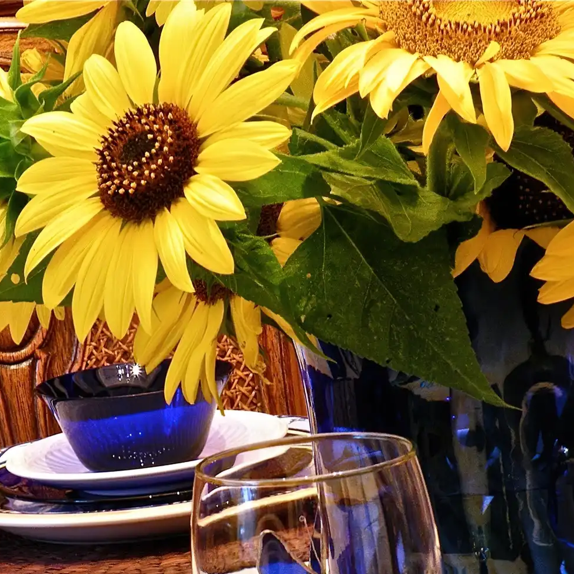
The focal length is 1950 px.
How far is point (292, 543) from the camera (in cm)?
71.9
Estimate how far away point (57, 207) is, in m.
0.75
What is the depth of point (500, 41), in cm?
73.5
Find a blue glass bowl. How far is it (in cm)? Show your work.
Pixel: (128, 417)
Edges: (41, 396), (210, 423)
Size in pixels = √((210 - 41)² + (423 - 396)²) = 171 px
True size ≈ 10.6 cm
Depth = focal length · true size / size in pixels = 1950 · 10.6 / 171 = 120.9 cm
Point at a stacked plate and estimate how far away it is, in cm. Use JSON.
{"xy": [96, 495], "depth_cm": 120.3}
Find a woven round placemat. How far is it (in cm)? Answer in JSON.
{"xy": [20, 563], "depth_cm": 115.4}
